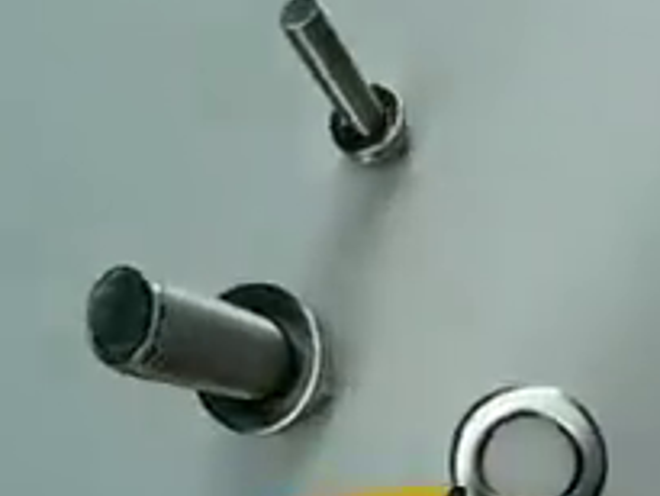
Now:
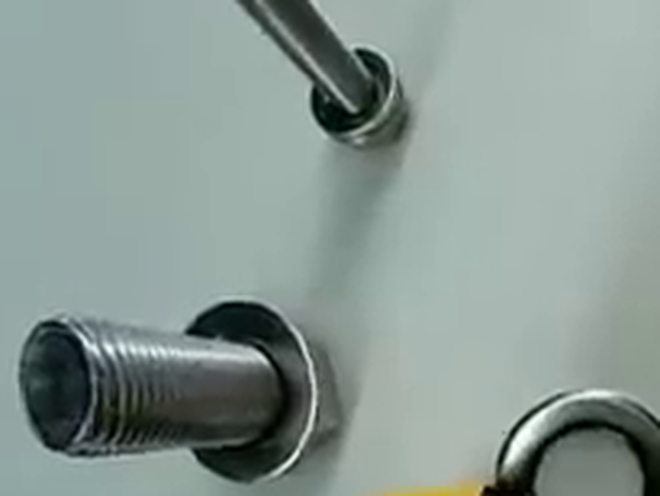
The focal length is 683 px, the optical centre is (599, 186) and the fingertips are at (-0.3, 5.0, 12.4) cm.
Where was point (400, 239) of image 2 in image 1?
[399, 248]
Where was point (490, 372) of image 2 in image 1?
[466, 360]
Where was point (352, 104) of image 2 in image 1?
[365, 128]
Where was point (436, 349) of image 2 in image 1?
[421, 338]
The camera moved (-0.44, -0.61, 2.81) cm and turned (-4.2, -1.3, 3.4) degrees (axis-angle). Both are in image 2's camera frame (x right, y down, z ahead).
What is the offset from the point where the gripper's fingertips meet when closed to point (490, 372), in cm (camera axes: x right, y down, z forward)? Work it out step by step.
Same point in image 1: (466, 360)
Lens distortion: small
Without the rotation = (466, 360) rotated by (4.2, 1.3, -3.4) degrees = (493, 314)
Disparity in y = 314 - 372 = -58 px
Pixels from centre = 314 - 186 = 128 px
Depth = (focal length * move down - pixels from centre * move ahead) / disparity = (683 * (-0.61) - 128 * 2.81) / (-58) = (-416.63 - 359.68) / (-58) = -776.31 / (-58) = 13.4 cm
Right of the camera ~ -2.2 cm
Down from the camera ~ 3.8 cm
From the fingertips = (right, down, depth) - fingertips = (-2.2, 3.8, 13.4) - (-0.3, 5.0, 12.4) = (-1.9, -1.2, 1.0) cm
Is that point where the fingertips would close? maybe
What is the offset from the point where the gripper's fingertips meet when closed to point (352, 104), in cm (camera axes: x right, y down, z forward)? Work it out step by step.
Same point in image 1: (365, 128)
Lens distortion: large, but it has little effect on this depth
Without the rotation = (365, 128) rotated by (4.2, 1.3, -3.4) degrees = (376, 91)
Disparity in x = 376 - 352 = 24 px
Pixels from centre = 376 - 599 = -223 px
Depth = (focal length * move right - pixels from centre * move ahead) / disparity = (683 * (-0.44) - (-223) * 2.81) / 24 = (-300.52 - (-626.63)) / 24 = 326.11 / 24 = 13.6 cm
Right of the camera ~ -5.2 cm
Down from the camera ~ -1.7 cm
From the fingertips = (right, down, depth) - fingertips = (-5.2, -1.7, 13.6) - (-0.3, 5.0, 12.4) = (-4.9, -6.7, 1.2) cm
Is that point where the fingertips would close? no
